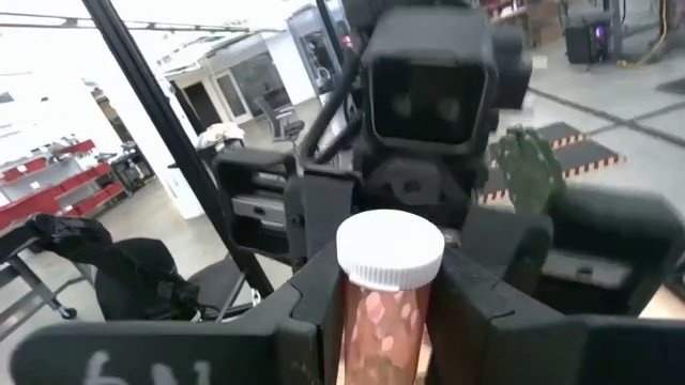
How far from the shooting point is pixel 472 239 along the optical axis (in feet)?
0.402

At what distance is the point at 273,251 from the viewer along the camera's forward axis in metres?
0.179

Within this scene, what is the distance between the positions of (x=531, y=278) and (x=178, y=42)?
573.6 cm

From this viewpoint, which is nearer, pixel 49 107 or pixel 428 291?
pixel 428 291

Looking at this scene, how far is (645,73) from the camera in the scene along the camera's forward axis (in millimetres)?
3452

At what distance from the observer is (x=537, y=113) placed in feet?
11.664

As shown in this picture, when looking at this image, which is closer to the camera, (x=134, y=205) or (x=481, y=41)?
(x=481, y=41)

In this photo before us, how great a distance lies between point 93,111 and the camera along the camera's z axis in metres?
4.757

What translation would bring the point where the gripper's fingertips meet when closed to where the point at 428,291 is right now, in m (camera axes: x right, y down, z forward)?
(0.009, 0.005, -0.025)

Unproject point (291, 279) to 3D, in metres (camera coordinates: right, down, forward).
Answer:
(-0.012, 0.018, 0.076)

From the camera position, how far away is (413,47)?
12.0 cm

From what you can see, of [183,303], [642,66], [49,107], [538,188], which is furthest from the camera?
[49,107]

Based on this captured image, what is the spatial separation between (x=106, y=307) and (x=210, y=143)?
9.139ft

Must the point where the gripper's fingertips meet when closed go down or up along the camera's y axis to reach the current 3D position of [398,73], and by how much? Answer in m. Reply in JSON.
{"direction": "up", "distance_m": 0.062}

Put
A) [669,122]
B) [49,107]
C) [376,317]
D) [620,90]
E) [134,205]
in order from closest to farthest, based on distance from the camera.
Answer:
[376,317] < [669,122] < [620,90] < [49,107] < [134,205]

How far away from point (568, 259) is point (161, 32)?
5.588m

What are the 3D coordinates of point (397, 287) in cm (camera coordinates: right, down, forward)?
(1.1, 2.1, 7.8)

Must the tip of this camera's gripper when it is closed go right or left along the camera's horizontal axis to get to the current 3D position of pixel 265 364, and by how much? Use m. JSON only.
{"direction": "left", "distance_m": 0.021}

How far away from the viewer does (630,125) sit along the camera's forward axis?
106.52 inches

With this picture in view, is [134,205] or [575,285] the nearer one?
[575,285]

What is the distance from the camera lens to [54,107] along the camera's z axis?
4.436 metres

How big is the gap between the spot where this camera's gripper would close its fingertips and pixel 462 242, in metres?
0.034

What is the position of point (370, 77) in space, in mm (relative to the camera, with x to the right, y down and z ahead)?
(9, -43, 126)

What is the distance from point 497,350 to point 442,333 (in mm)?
26

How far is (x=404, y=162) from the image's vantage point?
144 mm

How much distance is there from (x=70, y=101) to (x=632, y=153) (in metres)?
6.134

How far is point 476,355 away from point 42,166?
19.175 feet
